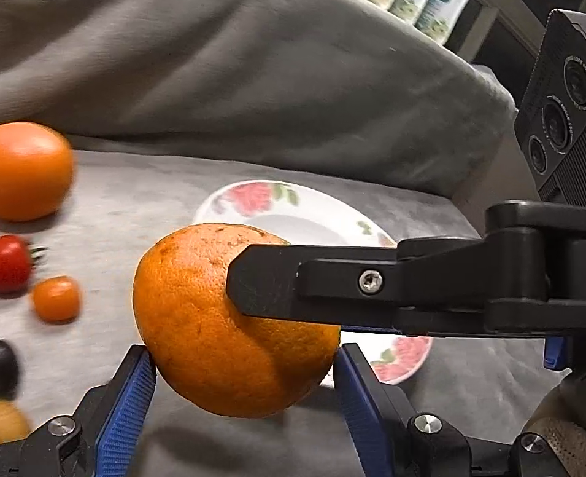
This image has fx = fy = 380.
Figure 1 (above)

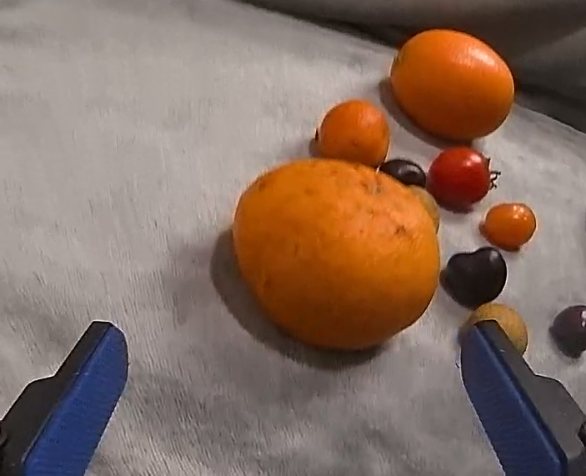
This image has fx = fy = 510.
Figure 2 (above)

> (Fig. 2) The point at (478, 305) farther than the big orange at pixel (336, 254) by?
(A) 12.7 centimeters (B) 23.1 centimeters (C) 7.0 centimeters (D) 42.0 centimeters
(C) 7.0 centimeters
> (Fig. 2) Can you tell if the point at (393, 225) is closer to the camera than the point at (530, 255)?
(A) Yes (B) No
(A) Yes
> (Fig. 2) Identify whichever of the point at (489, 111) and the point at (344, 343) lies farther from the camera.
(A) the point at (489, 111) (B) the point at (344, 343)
(A) the point at (489, 111)
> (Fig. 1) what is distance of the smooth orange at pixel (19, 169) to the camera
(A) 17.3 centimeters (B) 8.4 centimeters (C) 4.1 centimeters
(A) 17.3 centimeters
